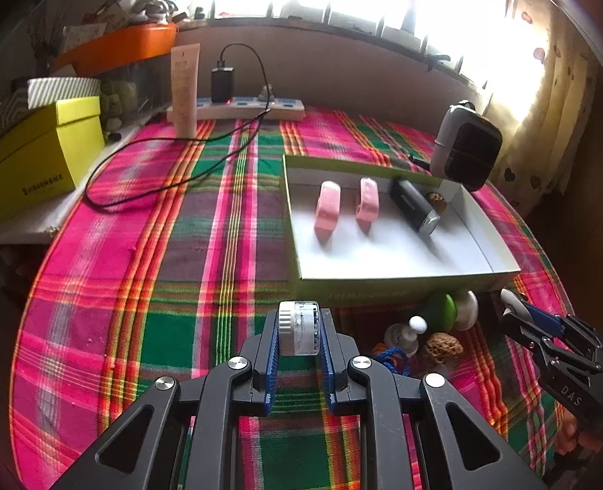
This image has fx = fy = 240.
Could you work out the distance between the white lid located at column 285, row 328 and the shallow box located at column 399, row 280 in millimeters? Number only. 82
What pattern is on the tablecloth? Colourful plaid
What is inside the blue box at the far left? That box is yellow, and its contents can't be seen.
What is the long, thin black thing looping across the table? It is a cable.
